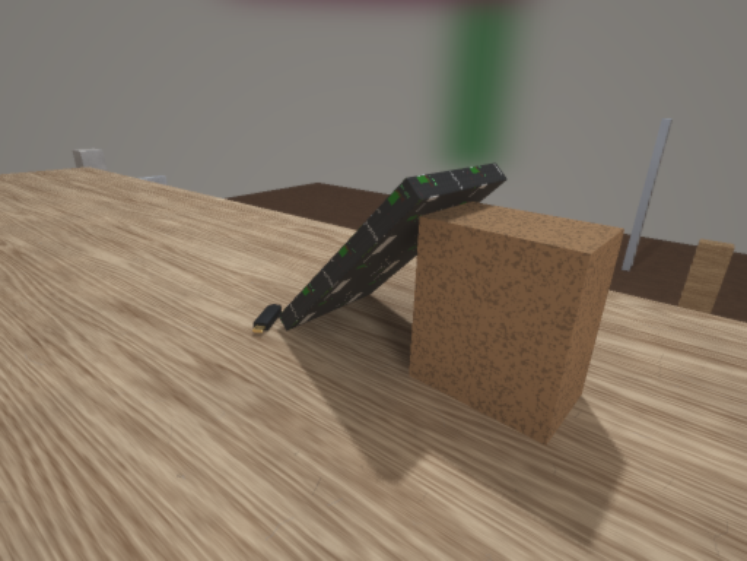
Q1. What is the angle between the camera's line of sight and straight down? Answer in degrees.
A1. Around 67°.

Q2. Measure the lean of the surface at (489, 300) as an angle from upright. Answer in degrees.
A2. Around 0°.

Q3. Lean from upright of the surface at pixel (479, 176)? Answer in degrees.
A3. Around 45°.

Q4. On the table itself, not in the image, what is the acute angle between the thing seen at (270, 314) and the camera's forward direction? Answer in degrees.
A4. Around 7°.

